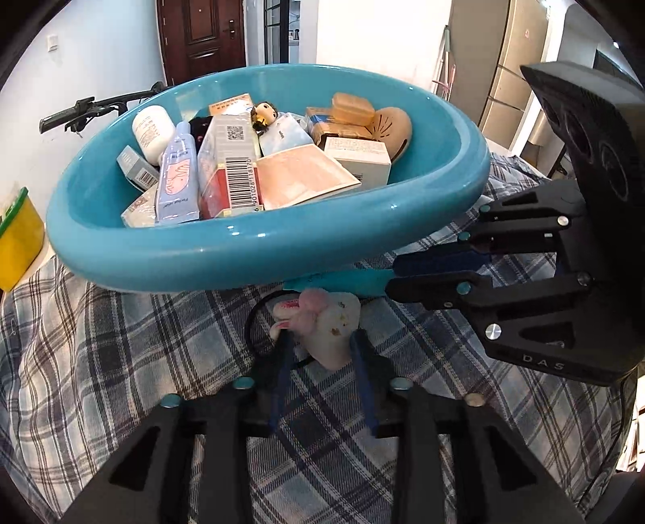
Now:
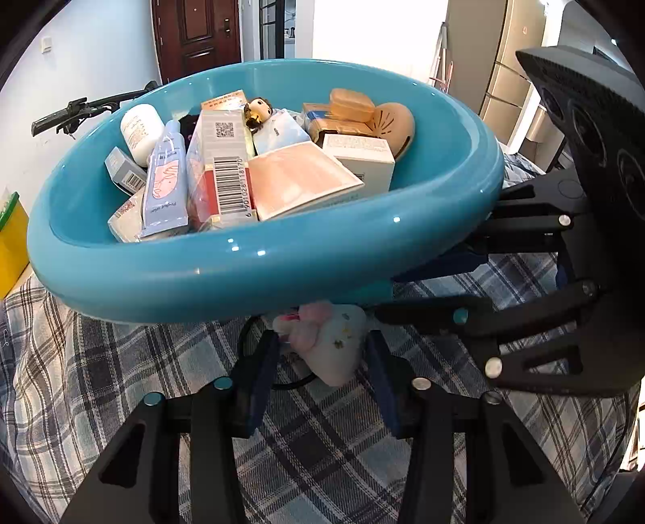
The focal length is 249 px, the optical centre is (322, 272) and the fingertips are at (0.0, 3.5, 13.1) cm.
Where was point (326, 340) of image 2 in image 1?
[323, 327]
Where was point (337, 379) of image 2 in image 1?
[333, 363]
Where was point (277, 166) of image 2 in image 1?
[283, 166]
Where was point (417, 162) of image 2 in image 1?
[412, 162]
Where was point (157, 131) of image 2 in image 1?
[168, 132]
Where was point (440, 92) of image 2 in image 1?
[437, 97]
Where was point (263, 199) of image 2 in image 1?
[270, 196]
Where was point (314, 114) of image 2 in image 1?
[317, 118]
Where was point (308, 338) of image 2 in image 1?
[307, 325]
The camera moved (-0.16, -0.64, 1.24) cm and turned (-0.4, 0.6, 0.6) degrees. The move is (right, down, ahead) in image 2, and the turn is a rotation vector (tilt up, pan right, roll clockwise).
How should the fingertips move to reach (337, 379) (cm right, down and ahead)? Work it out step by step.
In image 1: (333, 363)
Lens distortion: too large to triangulate
Depth ≈ 11.3 cm
Right of the camera ≈ 0.7 cm
Down from the camera ≈ 5.2 cm
From the fingertips = (right, down, depth) - fingertips = (0.7, 5.2, 11.3) - (0.0, 3.5, 13.1) = (0.7, 1.7, -1.8) cm
Between the fingers? maybe
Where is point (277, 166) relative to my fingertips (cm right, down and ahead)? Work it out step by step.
In image 1: (283, 166)
Lens distortion: small
Without the rotation = (283, 166) rotated by (0.4, -0.6, -0.6) degrees = (279, 164)
Disparity in x = 279 - 277 = 2 px, too small to triangulate
Depth ≈ 12.9 cm
Right of the camera ≈ -2.5 cm
Down from the camera ≈ -5.9 cm
From the fingertips = (right, down, depth) - fingertips = (-2.5, -5.9, 12.9) - (0.0, 3.5, 13.1) = (-2.5, -9.4, -0.2) cm
Between the fingers? no
